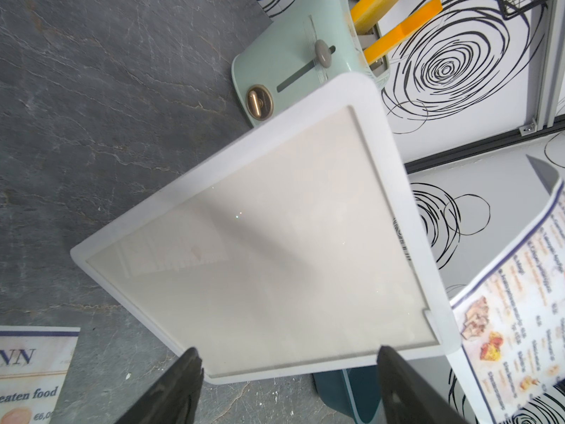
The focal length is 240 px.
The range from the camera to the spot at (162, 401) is 7 centimetres.
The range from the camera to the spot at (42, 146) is 18 centimetres.
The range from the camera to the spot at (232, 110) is 33 centimetres.
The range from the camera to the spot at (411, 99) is 62 centimetres.
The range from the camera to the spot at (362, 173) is 10 centimetres.
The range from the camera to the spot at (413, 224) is 11 centimetres.
